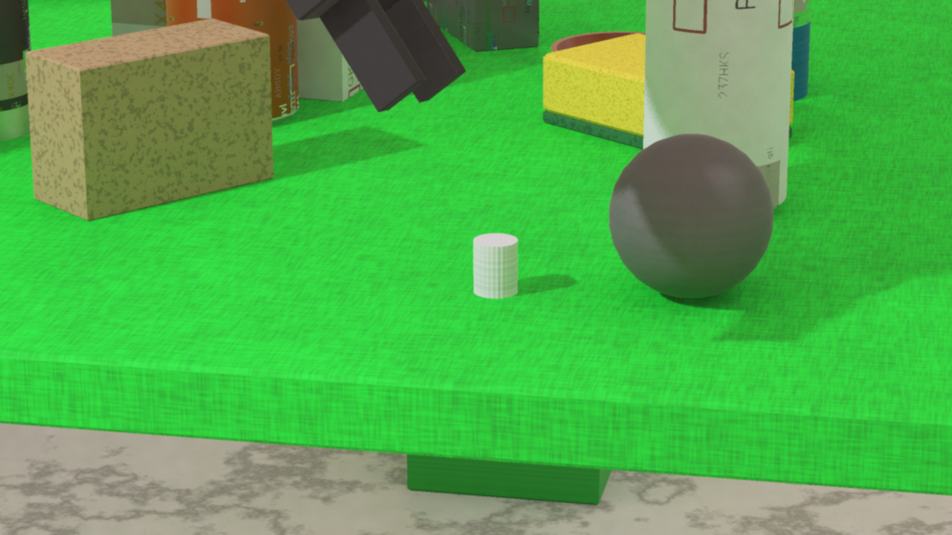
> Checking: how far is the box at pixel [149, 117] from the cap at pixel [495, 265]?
approx. 20.4 centimetres
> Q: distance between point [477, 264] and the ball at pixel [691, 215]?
approx. 9.4 centimetres
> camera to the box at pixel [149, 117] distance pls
approx. 113.5 centimetres
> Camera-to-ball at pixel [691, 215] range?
approx. 98.6 centimetres
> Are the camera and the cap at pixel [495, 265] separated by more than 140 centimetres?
no
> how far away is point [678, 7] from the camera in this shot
approx. 109.1 centimetres
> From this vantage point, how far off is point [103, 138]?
approx. 112.1 centimetres
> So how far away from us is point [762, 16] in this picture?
approx. 109.0 centimetres
